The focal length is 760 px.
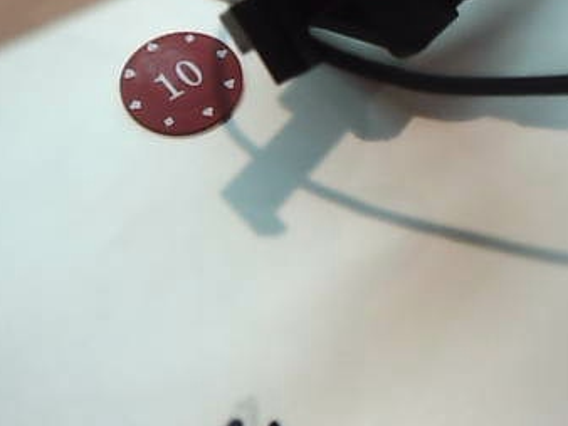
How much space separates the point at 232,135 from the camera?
0.24 meters

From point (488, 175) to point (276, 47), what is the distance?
0.11 m

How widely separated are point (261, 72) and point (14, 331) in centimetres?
10.6

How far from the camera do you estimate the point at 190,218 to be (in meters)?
0.23

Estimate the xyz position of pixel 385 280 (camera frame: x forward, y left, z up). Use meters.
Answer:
(0.214, -0.028, -0.019)

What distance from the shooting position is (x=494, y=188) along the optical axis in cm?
22.4

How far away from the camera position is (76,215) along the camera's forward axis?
22.7 centimetres

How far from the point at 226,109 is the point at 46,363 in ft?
0.29

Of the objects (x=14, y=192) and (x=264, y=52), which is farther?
(x=14, y=192)

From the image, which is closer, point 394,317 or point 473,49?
point 394,317

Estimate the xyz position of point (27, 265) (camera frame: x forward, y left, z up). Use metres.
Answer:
(0.221, 0.072, -0.014)

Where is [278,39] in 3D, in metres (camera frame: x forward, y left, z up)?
(0.136, 0.001, 0.032)

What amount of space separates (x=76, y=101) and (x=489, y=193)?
132mm

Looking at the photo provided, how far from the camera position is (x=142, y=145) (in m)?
0.24

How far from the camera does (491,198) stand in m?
0.22

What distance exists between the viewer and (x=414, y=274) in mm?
215

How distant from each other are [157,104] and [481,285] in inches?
4.44

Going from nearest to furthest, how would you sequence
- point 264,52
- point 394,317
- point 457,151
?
point 264,52, point 394,317, point 457,151

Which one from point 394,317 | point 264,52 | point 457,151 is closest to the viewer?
point 264,52

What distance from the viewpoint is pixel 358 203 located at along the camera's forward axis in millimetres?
224

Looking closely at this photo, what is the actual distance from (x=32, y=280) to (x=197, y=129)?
6.4 centimetres

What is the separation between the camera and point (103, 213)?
0.23 metres

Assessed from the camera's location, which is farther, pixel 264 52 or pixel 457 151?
pixel 457 151
